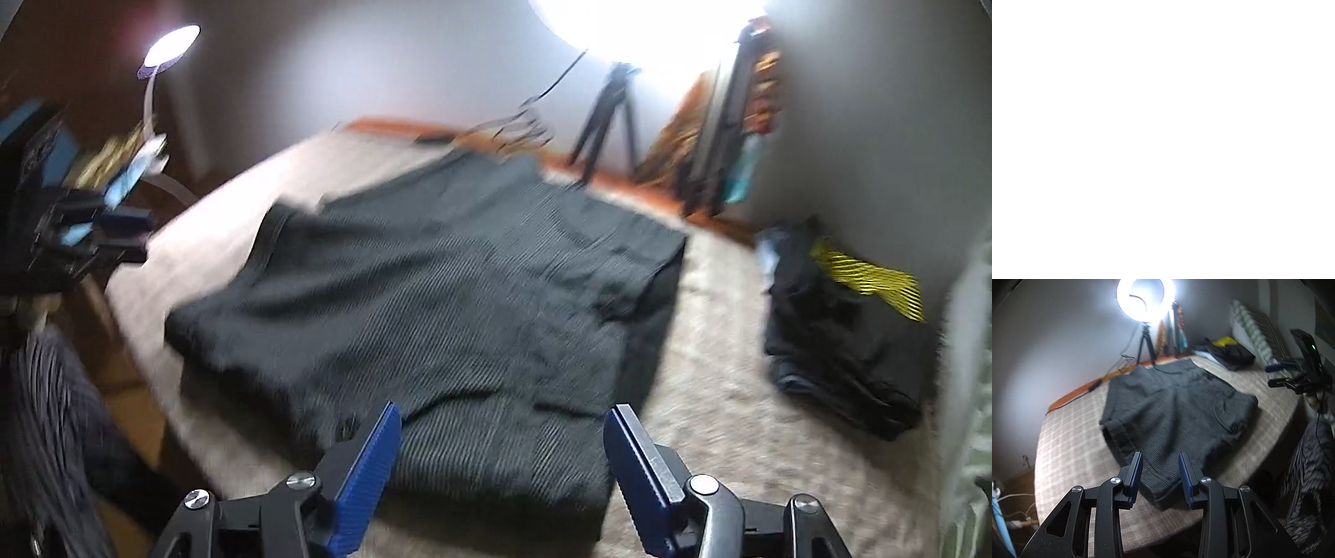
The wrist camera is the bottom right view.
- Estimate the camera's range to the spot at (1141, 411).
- 291 mm.
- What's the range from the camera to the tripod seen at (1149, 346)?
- 441 mm.
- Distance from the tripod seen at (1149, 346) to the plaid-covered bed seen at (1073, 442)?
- 416 mm.
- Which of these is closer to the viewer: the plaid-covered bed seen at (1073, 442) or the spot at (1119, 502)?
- The spot at (1119, 502).
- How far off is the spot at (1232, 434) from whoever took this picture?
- 238 mm.
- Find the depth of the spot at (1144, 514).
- 180 mm.
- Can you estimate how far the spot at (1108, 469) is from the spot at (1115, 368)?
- 428 mm.
